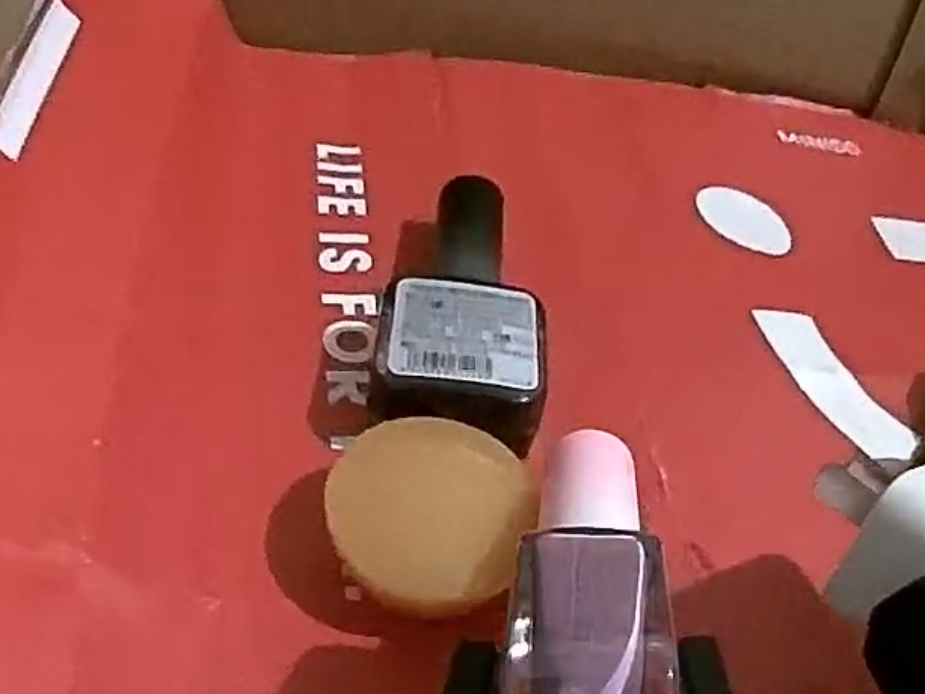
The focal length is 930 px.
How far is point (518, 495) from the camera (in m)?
0.165
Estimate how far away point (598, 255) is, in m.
0.241
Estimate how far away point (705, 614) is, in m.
0.177
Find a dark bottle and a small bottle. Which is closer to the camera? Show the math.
Dark bottle: pixel (457, 335), depth: about 18.0 cm
Small bottle: pixel (592, 682), depth: about 10.1 cm
Compare the depths: 10.1 < 18.0
Answer: small bottle
